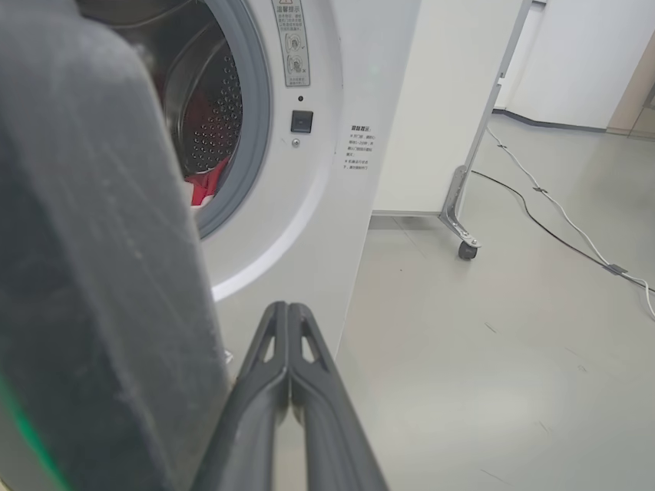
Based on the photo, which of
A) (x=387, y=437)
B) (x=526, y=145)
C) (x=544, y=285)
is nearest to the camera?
(x=387, y=437)

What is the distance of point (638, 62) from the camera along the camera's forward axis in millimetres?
2727

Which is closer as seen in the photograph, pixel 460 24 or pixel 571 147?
pixel 460 24

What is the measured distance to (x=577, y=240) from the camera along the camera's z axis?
1343 mm

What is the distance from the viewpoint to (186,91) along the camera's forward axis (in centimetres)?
54.1

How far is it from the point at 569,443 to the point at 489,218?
859 mm

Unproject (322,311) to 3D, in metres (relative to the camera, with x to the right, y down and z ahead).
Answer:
(-0.005, 0.086, 0.481)

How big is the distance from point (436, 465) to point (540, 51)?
292.9cm

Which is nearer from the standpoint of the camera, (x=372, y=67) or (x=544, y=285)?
(x=372, y=67)

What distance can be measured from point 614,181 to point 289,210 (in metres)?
2.228

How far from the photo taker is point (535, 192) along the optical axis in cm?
167.0

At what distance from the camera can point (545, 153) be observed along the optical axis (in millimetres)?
2280

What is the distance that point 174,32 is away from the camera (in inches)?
19.08

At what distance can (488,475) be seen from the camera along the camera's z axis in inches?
21.92

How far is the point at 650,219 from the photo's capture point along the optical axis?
1.664 meters

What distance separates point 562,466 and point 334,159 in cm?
59.3

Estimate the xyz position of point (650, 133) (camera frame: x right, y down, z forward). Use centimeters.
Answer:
(250.8, -87.7, 311.4)

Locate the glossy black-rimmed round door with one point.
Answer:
(21, 246)
